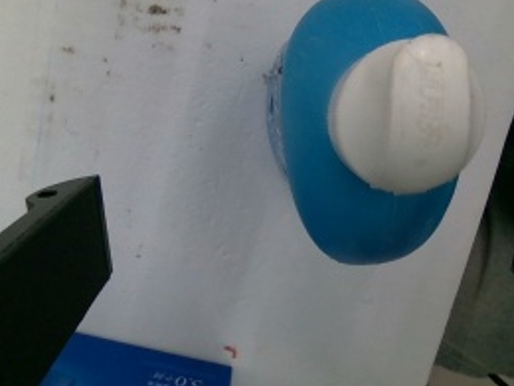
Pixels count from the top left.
The white cap sits 85 millimetres from the camera.
Edge to edge, the white cap spans 30 millimetres.
